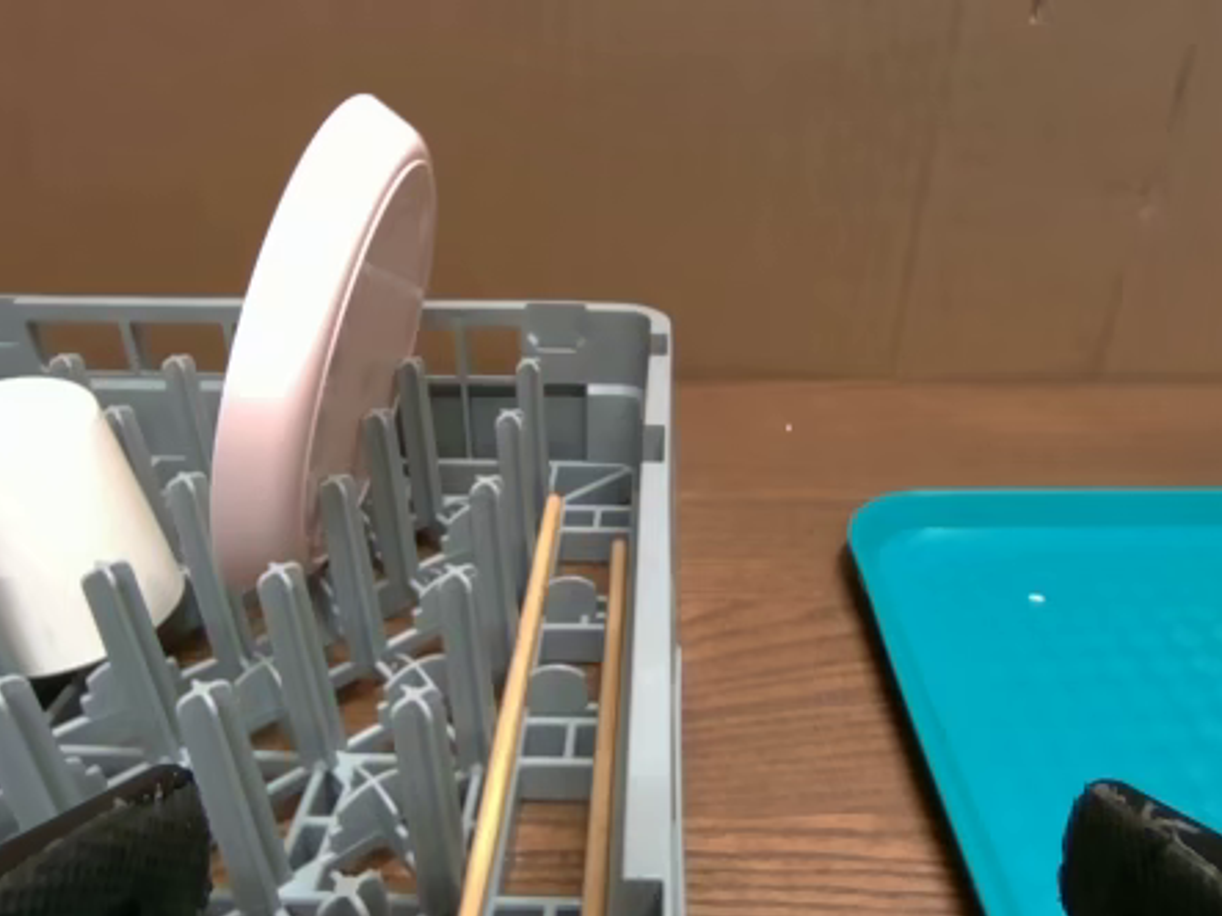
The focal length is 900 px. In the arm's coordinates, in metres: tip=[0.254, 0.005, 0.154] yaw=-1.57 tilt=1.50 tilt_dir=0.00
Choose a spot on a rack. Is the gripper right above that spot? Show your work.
Rack: at (644, 553)
Spot straight below the gripper: below the picture
Gap right in the picture ≈ 0.002 m
Gap up in the picture ≈ 0.141 m
Picture right, in the arm's axes = (cos(yaw), sin(yaw)) = (cos(-1.57), sin(-1.57)) = (0.001, -1.000)
Picture up, in the arm's axes = (-sin(yaw), cos(yaw)) = (1.000, 0.001)
Move = gap right * picture right + gap up * picture up = 0.002 * (0.001, -1.000) + 0.141 * (1.000, 0.001) = (0.141, -0.002) m
New position = tip + move = (0.254, 0.005) + (0.141, -0.002) = (0.395, 0.003) m
Distance to move = sqrt(0.141^2 + (-0.002)^2) = 0.141 m
Lined up (within 0.02 m)? 0.141 >= 0.02, so no
